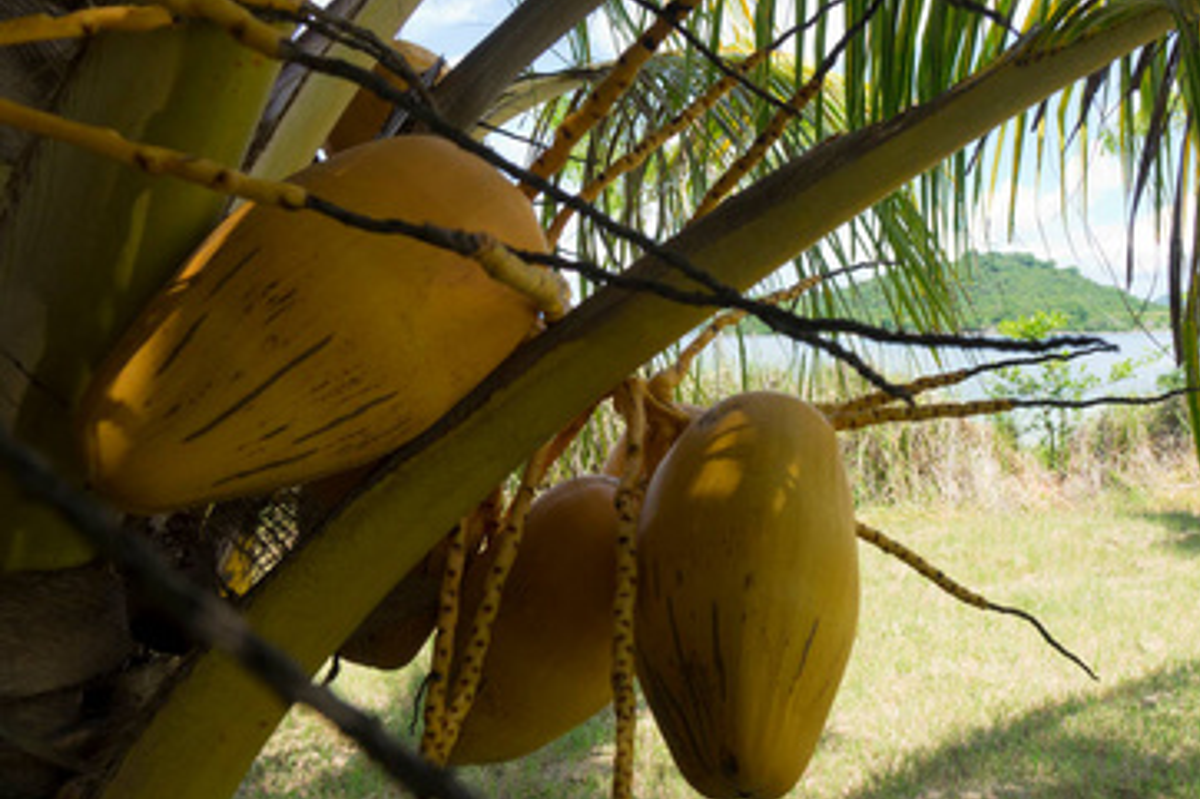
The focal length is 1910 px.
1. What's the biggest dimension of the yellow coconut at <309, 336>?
23 centimeters
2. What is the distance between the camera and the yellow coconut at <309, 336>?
85 centimeters
